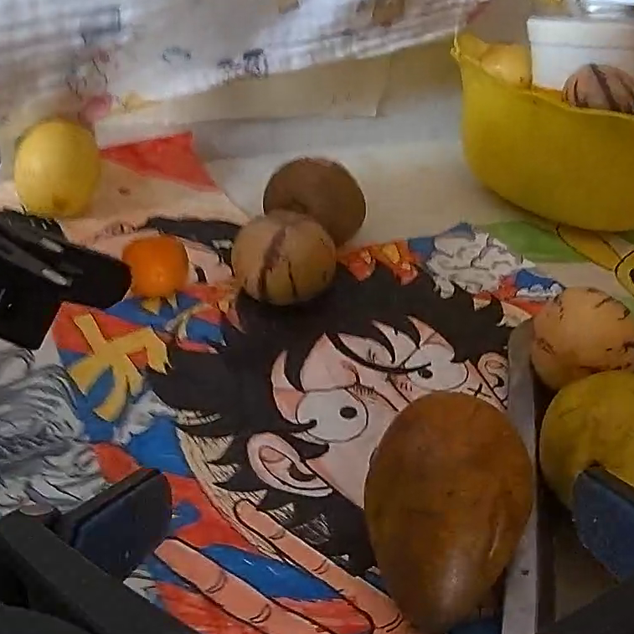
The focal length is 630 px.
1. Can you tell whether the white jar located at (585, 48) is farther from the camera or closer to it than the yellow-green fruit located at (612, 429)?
farther
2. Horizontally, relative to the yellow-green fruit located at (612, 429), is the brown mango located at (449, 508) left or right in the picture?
left
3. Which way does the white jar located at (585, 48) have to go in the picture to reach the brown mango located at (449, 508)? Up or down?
down
